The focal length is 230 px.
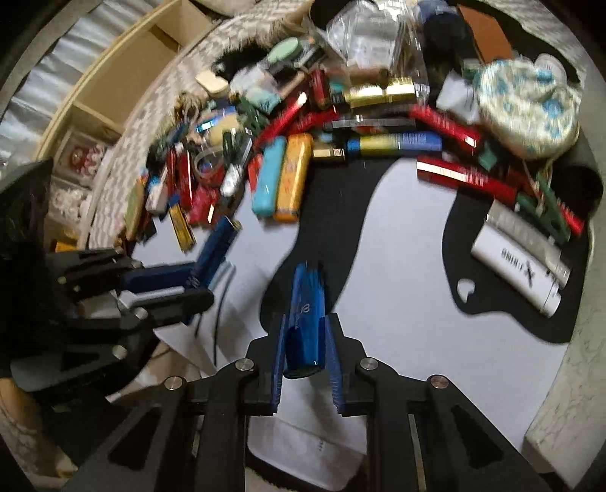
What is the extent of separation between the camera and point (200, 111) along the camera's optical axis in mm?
317

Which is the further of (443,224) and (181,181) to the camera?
(181,181)

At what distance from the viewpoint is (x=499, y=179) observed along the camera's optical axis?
0.120 m

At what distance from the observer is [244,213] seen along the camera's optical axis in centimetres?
21.9

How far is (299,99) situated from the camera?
0.202 meters

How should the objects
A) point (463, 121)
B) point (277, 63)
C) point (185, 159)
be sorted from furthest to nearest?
point (185, 159), point (277, 63), point (463, 121)

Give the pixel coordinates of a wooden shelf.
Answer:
(125, 76)

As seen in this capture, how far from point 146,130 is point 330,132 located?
57.8 cm

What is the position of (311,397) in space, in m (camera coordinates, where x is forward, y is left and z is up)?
(0.146, -0.004, -0.096)

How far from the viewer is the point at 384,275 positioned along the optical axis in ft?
0.487

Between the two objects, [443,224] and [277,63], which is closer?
[443,224]

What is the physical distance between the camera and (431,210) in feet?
0.479

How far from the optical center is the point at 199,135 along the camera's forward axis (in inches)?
11.17

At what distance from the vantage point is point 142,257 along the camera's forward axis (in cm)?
28.4

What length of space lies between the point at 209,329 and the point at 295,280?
114 mm

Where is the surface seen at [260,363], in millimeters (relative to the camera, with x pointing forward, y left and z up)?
(79, 16, -37)

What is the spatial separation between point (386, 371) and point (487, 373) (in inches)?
3.72

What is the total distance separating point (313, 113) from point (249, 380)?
23.0 centimetres
